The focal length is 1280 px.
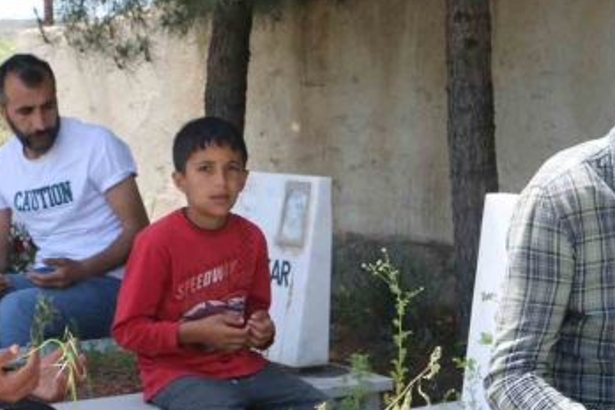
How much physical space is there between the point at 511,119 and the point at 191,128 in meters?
3.12

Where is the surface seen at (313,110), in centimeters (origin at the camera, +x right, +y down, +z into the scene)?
(4, -62, 834)

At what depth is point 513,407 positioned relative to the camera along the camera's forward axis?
2592mm

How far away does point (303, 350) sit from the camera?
482cm

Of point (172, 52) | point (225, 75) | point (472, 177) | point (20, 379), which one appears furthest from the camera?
point (172, 52)

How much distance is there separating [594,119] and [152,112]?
4.65 m

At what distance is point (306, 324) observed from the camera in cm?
482

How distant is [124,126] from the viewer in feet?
34.5

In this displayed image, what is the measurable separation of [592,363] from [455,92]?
3289 millimetres

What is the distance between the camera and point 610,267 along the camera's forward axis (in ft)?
8.69

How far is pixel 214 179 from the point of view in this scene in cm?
396

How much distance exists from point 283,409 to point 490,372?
4.89 feet

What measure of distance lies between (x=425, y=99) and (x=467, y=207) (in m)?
1.66

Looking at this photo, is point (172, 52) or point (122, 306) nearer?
point (122, 306)

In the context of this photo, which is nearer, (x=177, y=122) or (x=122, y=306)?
(x=122, y=306)

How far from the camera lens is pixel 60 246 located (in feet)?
16.7

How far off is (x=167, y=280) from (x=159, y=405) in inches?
15.8

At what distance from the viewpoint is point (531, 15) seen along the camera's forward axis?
6681 millimetres

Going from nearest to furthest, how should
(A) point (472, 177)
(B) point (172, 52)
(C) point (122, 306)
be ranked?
(C) point (122, 306) < (A) point (472, 177) < (B) point (172, 52)

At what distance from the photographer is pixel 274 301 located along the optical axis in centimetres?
500

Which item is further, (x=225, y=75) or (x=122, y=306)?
(x=225, y=75)

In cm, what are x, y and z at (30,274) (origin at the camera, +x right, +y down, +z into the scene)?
(-106, 27, 490)

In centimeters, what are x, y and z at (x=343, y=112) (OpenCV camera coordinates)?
(23, -59, 808)
